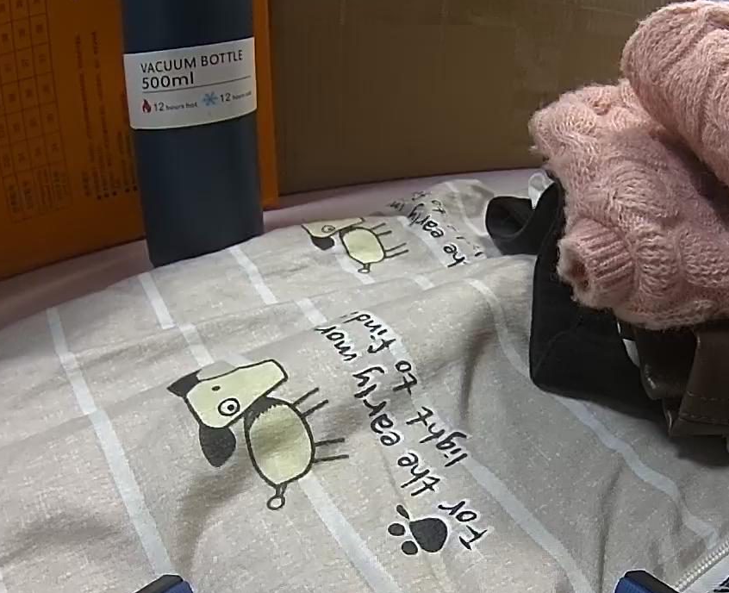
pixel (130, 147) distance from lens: 342mm
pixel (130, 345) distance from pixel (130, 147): 156mm
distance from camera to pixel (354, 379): 197mm
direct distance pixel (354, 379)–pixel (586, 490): 77mm
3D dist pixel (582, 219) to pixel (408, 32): 276mm
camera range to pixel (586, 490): 163mm
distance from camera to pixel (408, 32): 405mm
